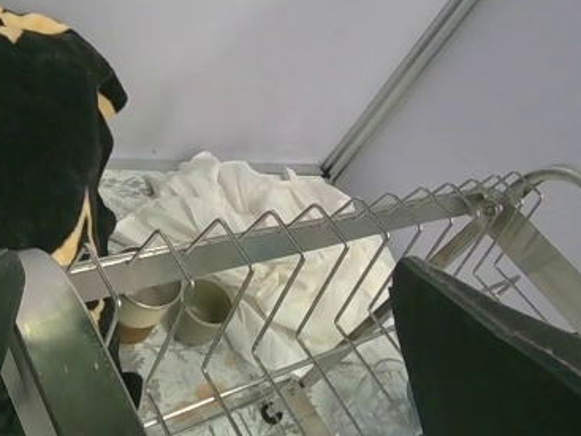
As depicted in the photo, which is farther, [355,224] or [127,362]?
[127,362]

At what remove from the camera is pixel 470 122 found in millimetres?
934

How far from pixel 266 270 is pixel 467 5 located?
0.49 m

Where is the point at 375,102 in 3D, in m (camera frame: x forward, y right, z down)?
(1.032, 0.138, -0.191)

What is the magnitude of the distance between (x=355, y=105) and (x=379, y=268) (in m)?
0.28

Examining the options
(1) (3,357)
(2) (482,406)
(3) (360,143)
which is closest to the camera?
(2) (482,406)

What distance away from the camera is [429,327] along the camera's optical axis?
130 mm

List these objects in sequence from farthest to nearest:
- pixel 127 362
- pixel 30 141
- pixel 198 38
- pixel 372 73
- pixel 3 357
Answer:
pixel 372 73 → pixel 198 38 → pixel 127 362 → pixel 30 141 → pixel 3 357

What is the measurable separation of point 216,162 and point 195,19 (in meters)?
0.22

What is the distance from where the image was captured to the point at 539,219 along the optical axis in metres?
0.87

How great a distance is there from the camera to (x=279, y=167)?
103.4 centimetres

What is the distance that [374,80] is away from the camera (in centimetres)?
98.9

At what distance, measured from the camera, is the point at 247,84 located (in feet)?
2.81

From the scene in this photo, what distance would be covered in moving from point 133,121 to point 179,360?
12.98 inches

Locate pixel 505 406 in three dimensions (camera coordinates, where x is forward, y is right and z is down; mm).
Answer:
(97, 32, 28)

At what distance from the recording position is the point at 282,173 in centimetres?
100.9

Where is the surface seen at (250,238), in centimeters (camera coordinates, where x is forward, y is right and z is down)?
(28.8, -1.9, 0.9)

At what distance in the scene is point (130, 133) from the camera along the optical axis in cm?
82.4

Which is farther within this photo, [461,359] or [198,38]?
[198,38]

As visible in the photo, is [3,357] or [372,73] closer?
[3,357]

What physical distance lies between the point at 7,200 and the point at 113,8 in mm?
334

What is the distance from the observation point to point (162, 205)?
0.77 m
